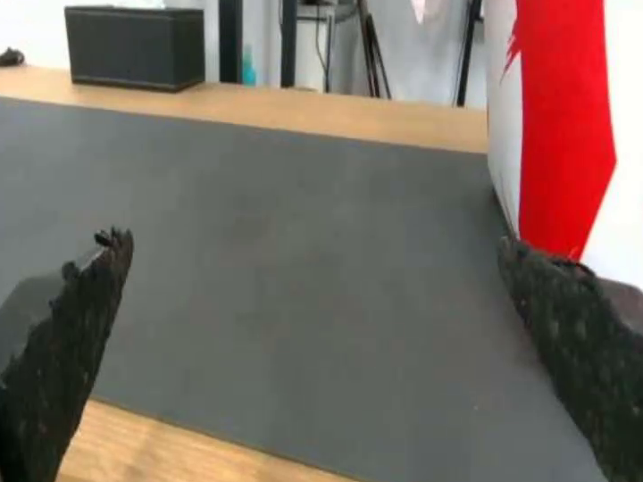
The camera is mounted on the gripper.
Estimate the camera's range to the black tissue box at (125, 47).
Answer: 0.721 m
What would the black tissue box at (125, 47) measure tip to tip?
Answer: 0.231 m
